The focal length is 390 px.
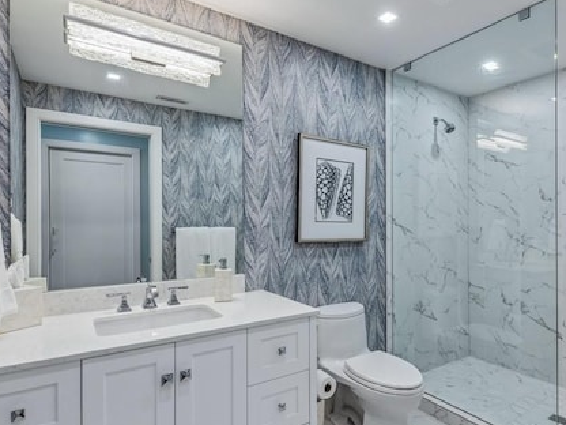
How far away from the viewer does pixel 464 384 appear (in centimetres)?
258

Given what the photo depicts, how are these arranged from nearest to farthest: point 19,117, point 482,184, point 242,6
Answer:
1. point 19,117
2. point 242,6
3. point 482,184

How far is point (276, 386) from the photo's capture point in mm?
1665

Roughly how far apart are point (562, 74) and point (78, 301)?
338 cm

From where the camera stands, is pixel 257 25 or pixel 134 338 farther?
pixel 257 25

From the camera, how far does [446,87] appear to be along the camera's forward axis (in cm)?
279

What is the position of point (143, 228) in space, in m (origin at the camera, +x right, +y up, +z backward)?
(-0.67, -0.08, -1.98)

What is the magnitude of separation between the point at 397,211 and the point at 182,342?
6.41ft

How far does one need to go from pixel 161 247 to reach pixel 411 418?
1911 mm

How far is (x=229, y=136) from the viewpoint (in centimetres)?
220

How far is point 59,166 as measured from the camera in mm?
1807

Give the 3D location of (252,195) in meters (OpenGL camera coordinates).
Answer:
(-0.17, 0.09, -2.26)

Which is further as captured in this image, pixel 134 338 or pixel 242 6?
pixel 242 6

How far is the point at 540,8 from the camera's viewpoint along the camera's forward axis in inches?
77.3

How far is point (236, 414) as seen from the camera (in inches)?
61.4

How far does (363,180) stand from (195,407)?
182 cm

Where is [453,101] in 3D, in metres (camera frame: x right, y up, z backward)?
(1.29, 0.83, -2.82)

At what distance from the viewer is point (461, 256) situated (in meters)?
2.86

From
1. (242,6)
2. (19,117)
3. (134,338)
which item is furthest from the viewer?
(242,6)

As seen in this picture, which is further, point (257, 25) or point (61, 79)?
point (257, 25)

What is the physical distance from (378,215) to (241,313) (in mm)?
1475

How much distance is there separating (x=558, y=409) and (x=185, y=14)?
3188mm

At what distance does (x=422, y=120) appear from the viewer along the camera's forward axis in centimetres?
291
